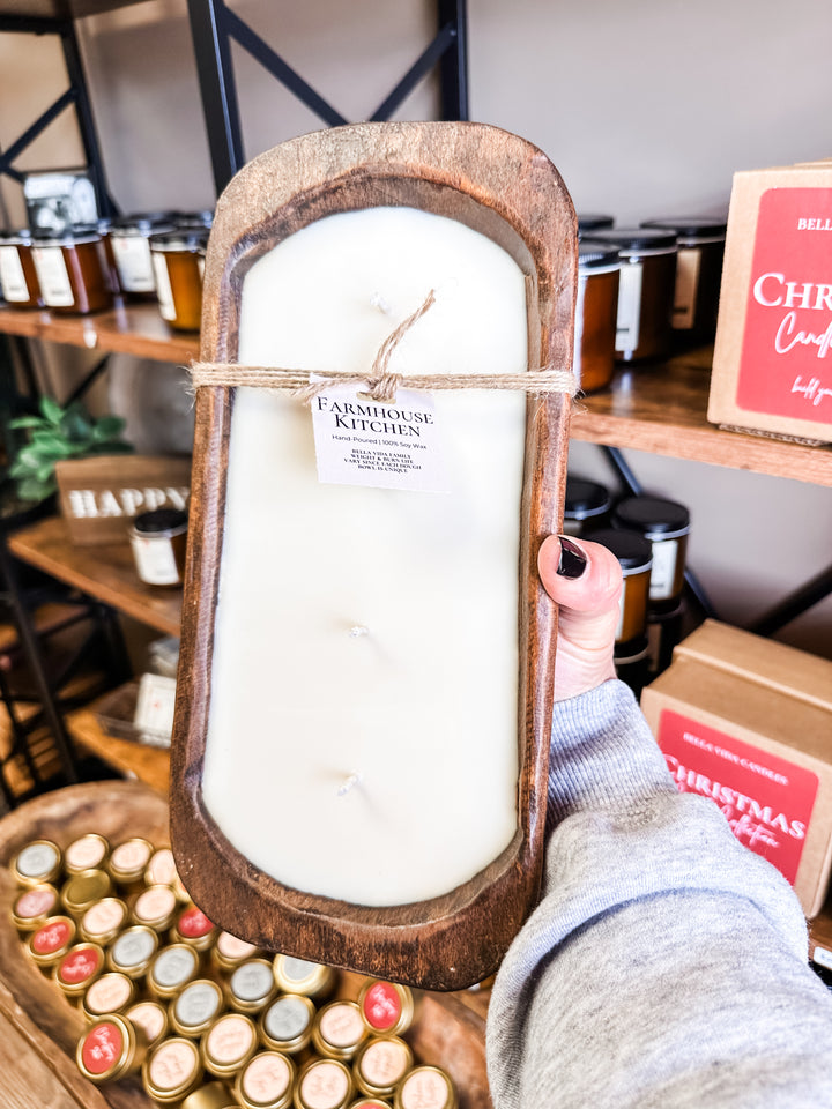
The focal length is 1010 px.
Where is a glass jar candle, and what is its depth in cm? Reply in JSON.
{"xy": [595, 315], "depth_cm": 60.0}
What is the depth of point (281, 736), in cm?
53.6
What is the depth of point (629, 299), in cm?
62.8
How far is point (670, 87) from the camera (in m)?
0.743
